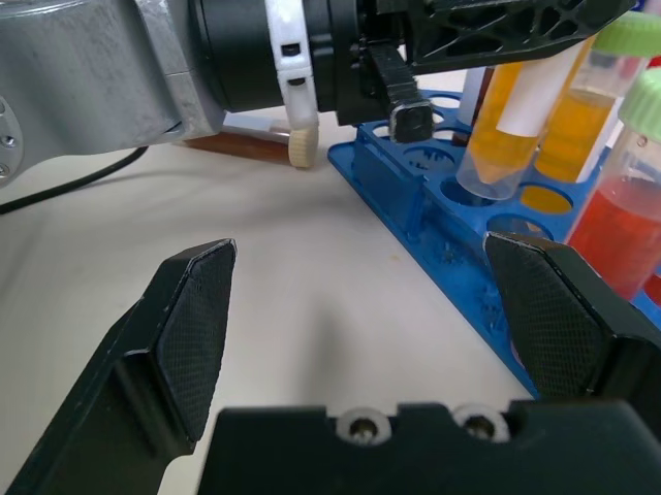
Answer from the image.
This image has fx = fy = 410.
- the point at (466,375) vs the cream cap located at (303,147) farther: The cream cap located at (303,147)
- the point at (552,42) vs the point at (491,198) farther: The point at (491,198)
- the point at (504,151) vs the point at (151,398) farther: The point at (504,151)
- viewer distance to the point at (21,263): 20.0 cm
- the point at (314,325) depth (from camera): 18.0 cm
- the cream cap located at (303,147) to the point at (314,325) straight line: 13.7 cm
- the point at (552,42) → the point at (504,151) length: 5.6 cm
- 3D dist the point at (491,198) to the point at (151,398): 17.5 cm
